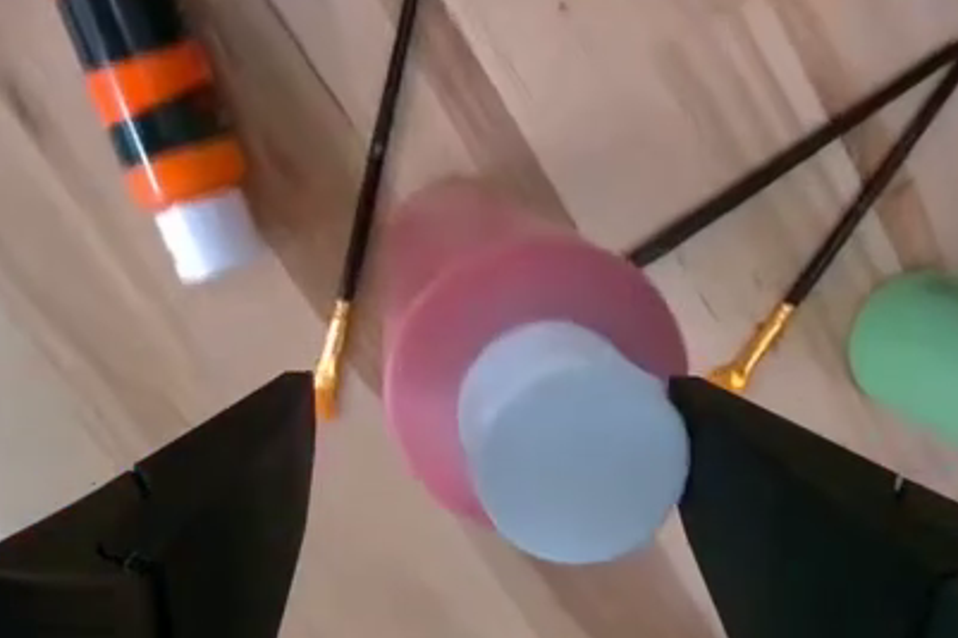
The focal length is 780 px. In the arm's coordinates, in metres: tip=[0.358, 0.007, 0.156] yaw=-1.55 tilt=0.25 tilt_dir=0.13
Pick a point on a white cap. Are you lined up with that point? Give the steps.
White cap: pixel (569, 440)
Going straight down, the gripper lands at: (497, 425)
Offset right in the picture ≈ 0.008 m
Offset up in the picture ≈ 0.002 m
Picture right, in the arm's axes = (cos(yaw), sin(yaw)) = (cos(-1.55), sin(-1.55)) = (0.021, -1.000)
Picture up, in the arm's axes = (-sin(yaw), cos(yaw)) = (1.000, 0.021)
Move = offset right × picture right + offset up × picture up = 0.008 × (0.021, -1.000) + 0.002 × (1.000, 0.021) = (0.002, -0.008) m
New position = tip + move = (0.358, 0.007) + (0.002, -0.008) = (0.360, -0.001) m
Distance to move = √(0.002² + (-0.008)²) = 0.008 m
Lined up (within 0.02 m)? 0.008 < 0.02, so yes
